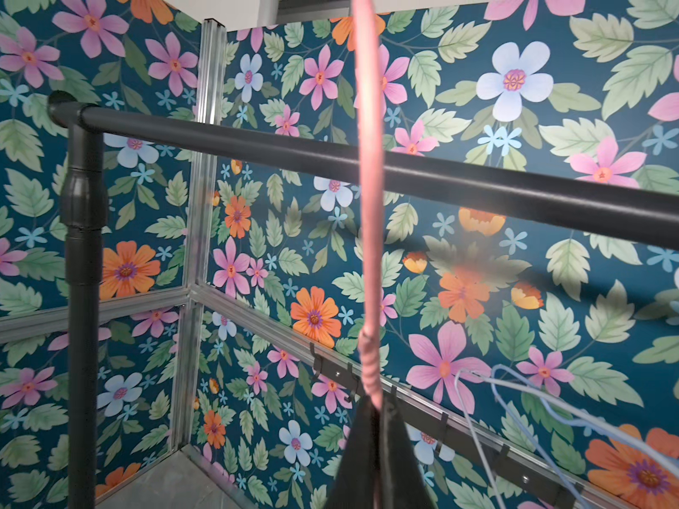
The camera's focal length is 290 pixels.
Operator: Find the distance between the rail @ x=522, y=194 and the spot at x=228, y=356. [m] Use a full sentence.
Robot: The rail @ x=522, y=194 and the spot at x=228, y=356 sit about 0.732 m from each other.
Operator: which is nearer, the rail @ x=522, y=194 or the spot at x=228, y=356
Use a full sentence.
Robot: Of the rail @ x=522, y=194 and the spot at x=228, y=356, the one in front from the camera's view is the rail @ x=522, y=194.
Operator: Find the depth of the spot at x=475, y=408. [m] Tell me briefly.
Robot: The scene depth at the spot at x=475, y=408 is 0.415 m.
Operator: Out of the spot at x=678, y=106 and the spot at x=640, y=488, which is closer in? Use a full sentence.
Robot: Comparing the spot at x=678, y=106 and the spot at x=640, y=488, the smaller distance from the camera belongs to the spot at x=678, y=106.
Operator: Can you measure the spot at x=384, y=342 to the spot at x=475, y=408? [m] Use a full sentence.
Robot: Measured point to point, the spot at x=384, y=342 and the spot at x=475, y=408 are 0.164 m apart.
